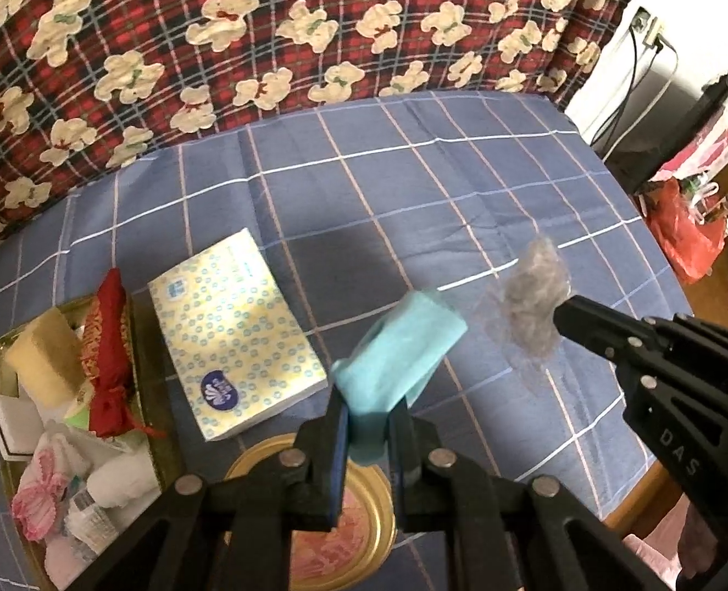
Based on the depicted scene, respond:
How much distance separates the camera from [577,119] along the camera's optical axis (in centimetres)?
60.6

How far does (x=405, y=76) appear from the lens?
402 millimetres

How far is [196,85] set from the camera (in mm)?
284

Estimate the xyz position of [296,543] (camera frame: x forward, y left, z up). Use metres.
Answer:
(0.159, 0.042, -0.149)

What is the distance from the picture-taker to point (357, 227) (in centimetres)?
31.7

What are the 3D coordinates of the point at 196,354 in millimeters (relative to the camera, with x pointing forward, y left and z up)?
(199, 111, -38)

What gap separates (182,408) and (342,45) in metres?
0.422

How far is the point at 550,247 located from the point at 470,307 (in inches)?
5.59

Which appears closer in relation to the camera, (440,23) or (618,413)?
(618,413)

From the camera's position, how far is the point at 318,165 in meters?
0.347

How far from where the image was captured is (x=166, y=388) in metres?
0.234

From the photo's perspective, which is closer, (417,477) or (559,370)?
(417,477)

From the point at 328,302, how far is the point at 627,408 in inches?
9.17

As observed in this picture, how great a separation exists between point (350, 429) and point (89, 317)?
214 mm

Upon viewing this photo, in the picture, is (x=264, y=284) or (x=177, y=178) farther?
(x=177, y=178)

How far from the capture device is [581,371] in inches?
10.99

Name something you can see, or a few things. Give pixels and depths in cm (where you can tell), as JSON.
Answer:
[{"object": "sponge", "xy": [48, 356]}, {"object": "red pouch", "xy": [109, 356], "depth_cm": 17.7}, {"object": "tissue pack", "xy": [235, 334], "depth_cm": 20.7}, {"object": "table", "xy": [433, 153], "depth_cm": 37.7}, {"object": "folded teal cloth", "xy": [400, 353], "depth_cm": 10.9}, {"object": "round gold tin", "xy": [345, 527]}]

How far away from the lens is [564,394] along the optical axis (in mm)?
268
